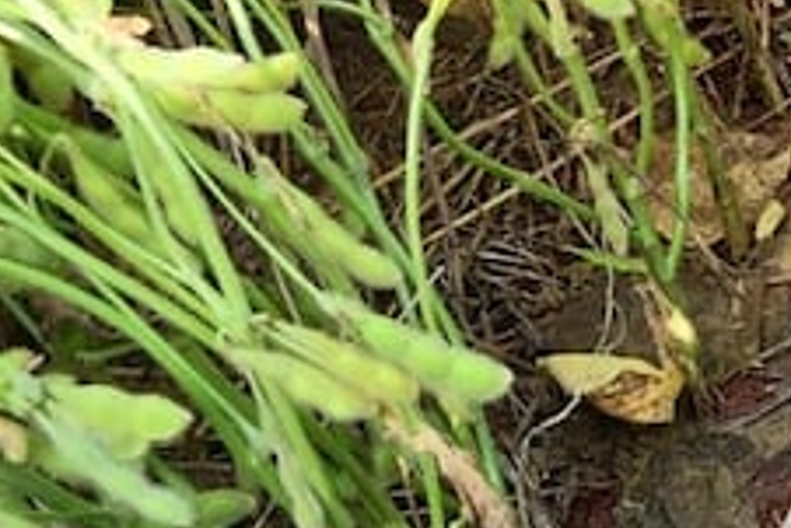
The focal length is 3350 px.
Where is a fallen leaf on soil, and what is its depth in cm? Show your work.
Pixel: (617, 382)
Edges: (540, 365), (677, 400)
Size in pixels = sqrt((677 - 540)^2 + (400 - 365)^2) = 141 px
True size ≈ 5.7 cm
Depth = focal length * true size / size in pixels = 3350 * 5.7 / 141 = 135.4 cm
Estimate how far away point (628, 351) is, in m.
1.399
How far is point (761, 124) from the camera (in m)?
1.494
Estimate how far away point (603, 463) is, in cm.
136.8
